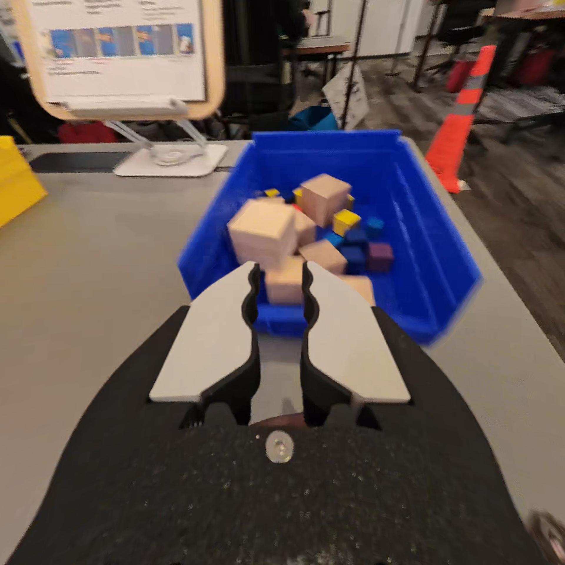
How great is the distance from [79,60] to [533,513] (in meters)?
0.752

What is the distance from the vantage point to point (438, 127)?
2.393 m

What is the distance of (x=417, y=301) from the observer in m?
0.223

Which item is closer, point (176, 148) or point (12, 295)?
point (12, 295)

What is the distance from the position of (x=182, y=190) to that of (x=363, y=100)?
7.316 feet

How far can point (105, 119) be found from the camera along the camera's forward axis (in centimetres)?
42.4

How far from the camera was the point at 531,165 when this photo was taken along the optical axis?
1793 mm

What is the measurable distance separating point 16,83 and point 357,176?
165.4cm

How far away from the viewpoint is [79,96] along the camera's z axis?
1.325 feet

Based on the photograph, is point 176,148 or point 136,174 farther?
point 176,148

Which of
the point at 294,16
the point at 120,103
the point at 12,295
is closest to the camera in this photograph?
the point at 12,295

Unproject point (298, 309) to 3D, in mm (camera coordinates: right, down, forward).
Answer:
(14, 23, 207)

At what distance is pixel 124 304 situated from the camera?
0.285m

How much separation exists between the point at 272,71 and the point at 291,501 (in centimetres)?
183.0

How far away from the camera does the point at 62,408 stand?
21.1 cm

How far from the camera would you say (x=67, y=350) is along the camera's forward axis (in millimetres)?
248

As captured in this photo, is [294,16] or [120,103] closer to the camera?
[120,103]

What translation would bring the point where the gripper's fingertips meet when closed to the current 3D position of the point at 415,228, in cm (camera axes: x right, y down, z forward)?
(13.8, -4.6, 10.1)

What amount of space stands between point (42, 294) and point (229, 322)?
1.176ft

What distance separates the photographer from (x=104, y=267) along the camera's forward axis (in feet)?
1.080

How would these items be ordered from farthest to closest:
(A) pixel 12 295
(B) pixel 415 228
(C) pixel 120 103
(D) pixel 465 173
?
(D) pixel 465 173 → (C) pixel 120 103 → (A) pixel 12 295 → (B) pixel 415 228

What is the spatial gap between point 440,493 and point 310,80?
5.090 meters

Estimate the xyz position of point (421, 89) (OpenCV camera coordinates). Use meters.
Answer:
(1.940, -2.692, 3.314)

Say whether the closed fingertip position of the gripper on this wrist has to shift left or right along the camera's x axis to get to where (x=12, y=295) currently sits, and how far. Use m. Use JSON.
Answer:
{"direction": "left", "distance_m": 0.344}

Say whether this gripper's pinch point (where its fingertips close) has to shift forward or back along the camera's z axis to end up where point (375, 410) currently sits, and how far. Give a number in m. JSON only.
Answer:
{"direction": "back", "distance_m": 0.083}

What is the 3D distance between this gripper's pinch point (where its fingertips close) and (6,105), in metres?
1.773

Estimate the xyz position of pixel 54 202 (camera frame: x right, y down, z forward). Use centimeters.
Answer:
(-44.1, -15.4, 45.8)
